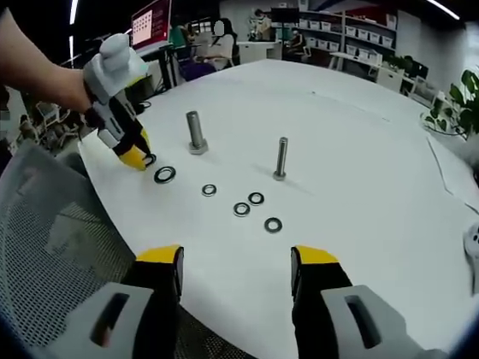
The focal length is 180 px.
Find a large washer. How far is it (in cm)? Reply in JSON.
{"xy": [165, 173], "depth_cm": 26.4}
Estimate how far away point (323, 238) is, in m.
0.163
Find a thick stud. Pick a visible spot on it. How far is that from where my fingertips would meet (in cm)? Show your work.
Where the fingertips would meet: at (244, 243), depth ≈ 12.8 cm
Thick stud: at (195, 131), depth ≈ 27.1 cm
Ahead = object depth - fingertip depth = 27.1 - 12.8 = 14.3 cm
Right of the fingertips ≈ -6.4 cm
Down from the fingertips ≈ -11.5 cm
Straight-line distance = √(ahead² + right² + down²) = √(14.3² + (-6.4)² + (-11.5)²) = 19.4 cm
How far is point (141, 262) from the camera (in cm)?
8.1
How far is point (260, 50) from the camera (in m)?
3.048
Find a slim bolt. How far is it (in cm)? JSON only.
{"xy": [281, 157], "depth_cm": 21.2}
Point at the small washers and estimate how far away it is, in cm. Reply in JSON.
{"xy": [241, 208], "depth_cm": 20.5}
